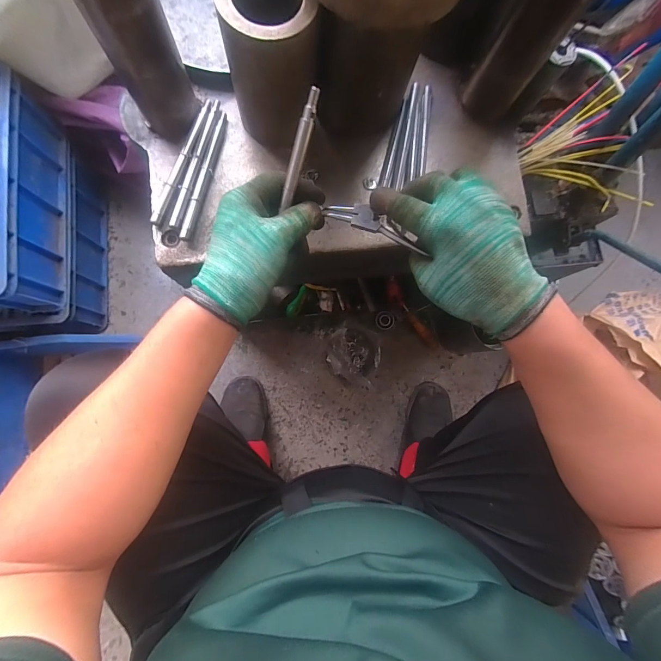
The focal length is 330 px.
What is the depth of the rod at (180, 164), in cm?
38.4
